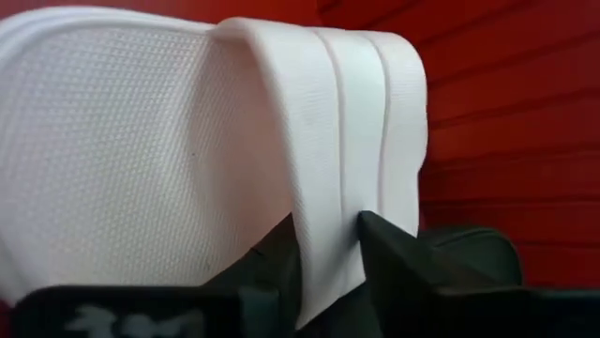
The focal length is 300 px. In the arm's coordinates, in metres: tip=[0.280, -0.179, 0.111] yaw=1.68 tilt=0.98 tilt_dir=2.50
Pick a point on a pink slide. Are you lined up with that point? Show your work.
Pink slide: at (188, 141)
Spot straight below the gripper: (330, 221)
Gap right in the image ≈ -0.043 m
Gap up in the image ≈ 0.027 m
Image right, in the arm's axes = (cos(yaw), sin(yaw)) = (cos(1.68), sin(1.68)) = (-0.109, 0.994)
Image up, in the arm's axes = (-sin(yaw), cos(yaw)) = (-0.994, -0.109)
Move = gap right × image right + gap up × image up = -0.043 × (-0.109, 0.994) + 0.027 × (-0.994, -0.109) = (-0.022, -0.046) m
Target = tip + move = (0.280, -0.179) + (-0.022, -0.046) = (0.258, -0.225) m
Length of the move = √((-0.022)² + (-0.046)²) = 0.051 m
Lined up (within 0.02 m)? 0.051 ≥ 0.02, so no
